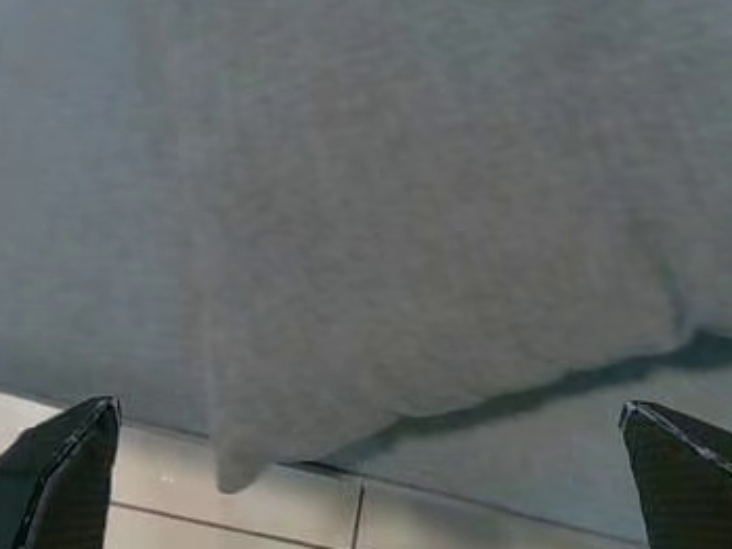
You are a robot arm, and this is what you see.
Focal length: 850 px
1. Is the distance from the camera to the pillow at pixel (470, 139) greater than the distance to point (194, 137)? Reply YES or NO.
NO
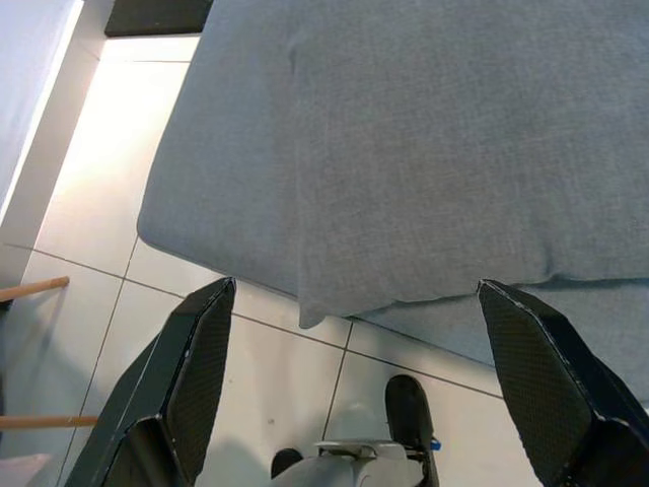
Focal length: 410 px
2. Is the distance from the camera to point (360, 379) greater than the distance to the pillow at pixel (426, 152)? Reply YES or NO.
YES
